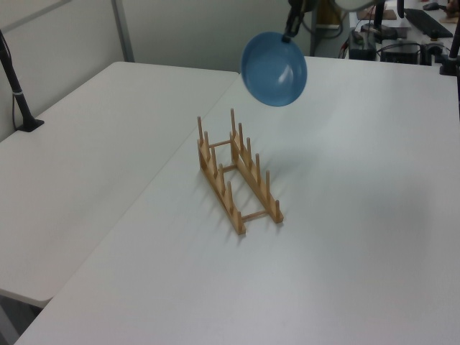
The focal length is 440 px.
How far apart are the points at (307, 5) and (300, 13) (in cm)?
2.7
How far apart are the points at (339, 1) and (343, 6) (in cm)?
1.6
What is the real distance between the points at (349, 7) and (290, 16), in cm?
22.7
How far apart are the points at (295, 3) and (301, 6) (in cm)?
1.6
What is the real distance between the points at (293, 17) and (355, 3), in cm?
21.7
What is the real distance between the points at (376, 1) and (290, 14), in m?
0.262
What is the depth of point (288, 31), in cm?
108.9
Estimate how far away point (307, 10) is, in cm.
104.9
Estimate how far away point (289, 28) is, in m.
1.073
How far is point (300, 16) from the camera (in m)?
1.062
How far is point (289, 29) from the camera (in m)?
1.073
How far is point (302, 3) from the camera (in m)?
1.033
